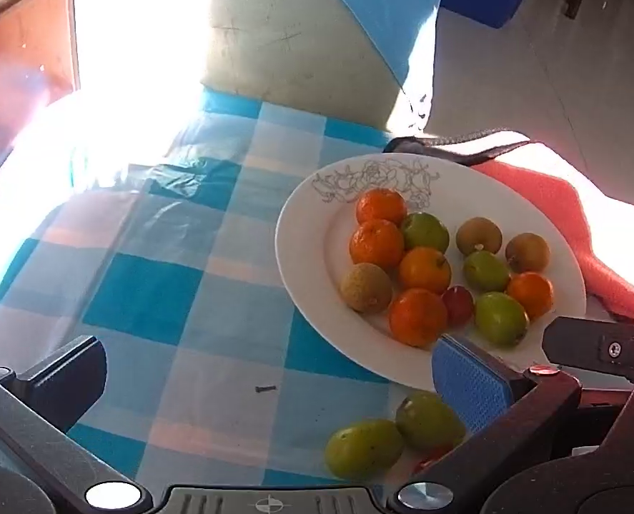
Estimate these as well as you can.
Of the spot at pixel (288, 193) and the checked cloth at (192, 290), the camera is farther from the spot at pixel (288, 193).
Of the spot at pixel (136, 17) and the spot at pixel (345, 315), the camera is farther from the spot at pixel (136, 17).
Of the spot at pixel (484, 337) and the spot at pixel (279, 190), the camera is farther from the spot at pixel (279, 190).
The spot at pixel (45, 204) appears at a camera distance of 12.9 inches.
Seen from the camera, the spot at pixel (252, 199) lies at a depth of 14.3 inches.
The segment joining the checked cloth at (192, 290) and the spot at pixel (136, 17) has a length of 10.5 inches.
